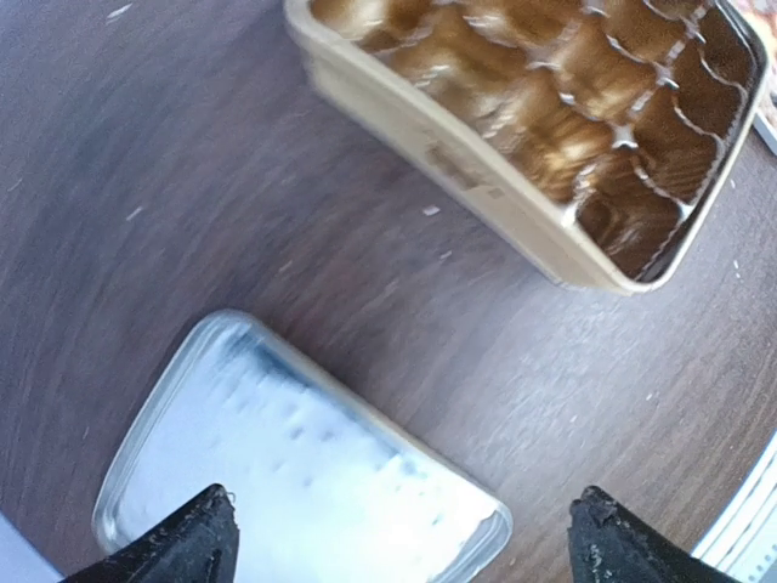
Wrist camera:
Left or right: where is the foil tray at (344, 501) relative to the jaws? Left.
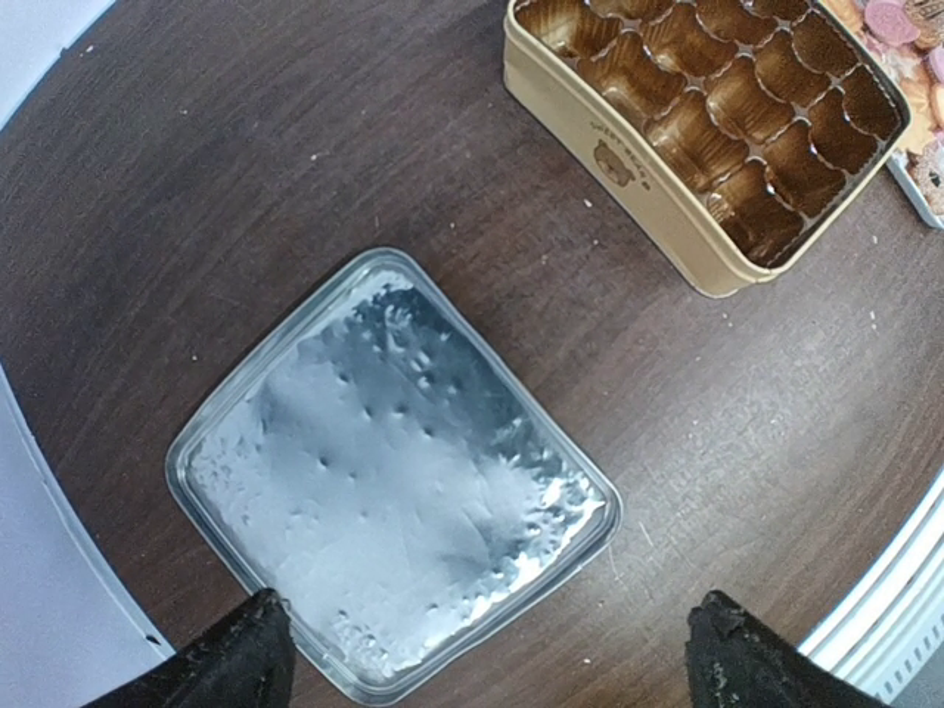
Left or right: where is the foil tray at (372, 472) relative to the jaws? Left.
